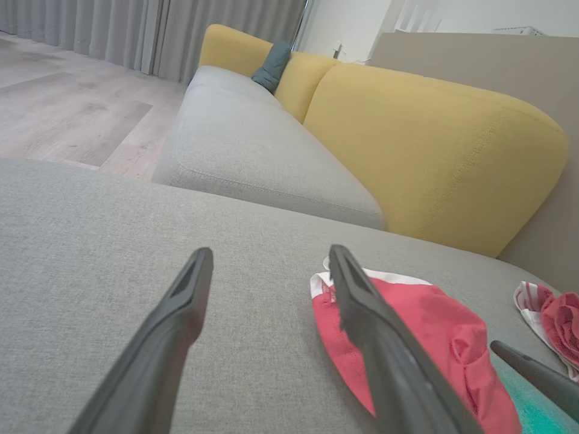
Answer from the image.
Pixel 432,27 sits 1.7m from the camera.
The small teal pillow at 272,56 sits 2.3m from the camera.
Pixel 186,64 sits 3.3m from the camera.
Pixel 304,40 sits 3.1m from the camera.
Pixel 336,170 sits 0.9m from the camera.
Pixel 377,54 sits 1.7m from the camera.
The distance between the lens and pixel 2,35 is 2.5m.
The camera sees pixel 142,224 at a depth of 0.3m.
